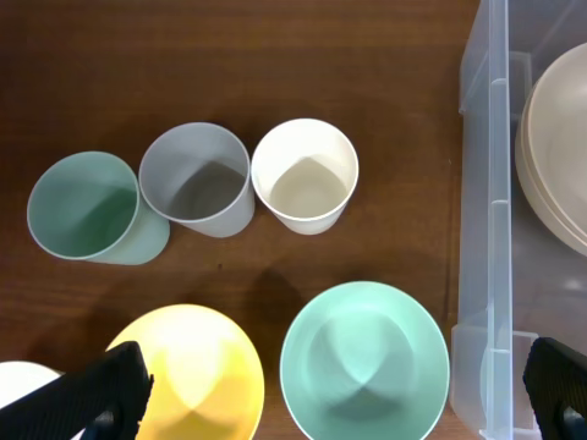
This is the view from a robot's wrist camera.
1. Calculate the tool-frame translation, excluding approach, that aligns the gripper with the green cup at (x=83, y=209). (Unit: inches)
8.1 in to the left, 2.3 in down.
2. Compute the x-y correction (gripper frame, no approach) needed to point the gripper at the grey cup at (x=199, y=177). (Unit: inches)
4.8 in to the left, 1.8 in down.
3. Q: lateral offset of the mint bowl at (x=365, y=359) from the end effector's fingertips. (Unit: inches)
0.8 in to the right.
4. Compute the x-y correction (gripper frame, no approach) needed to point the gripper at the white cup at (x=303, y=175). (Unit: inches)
1.3 in to the left, 1.9 in down.
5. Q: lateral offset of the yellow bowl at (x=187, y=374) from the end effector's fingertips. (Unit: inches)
4.8 in to the left.
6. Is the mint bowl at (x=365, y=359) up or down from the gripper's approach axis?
Down.
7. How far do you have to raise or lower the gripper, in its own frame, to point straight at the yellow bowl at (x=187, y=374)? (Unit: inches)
7.0 in down.
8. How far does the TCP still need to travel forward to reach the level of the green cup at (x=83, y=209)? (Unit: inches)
About 8.5 in.
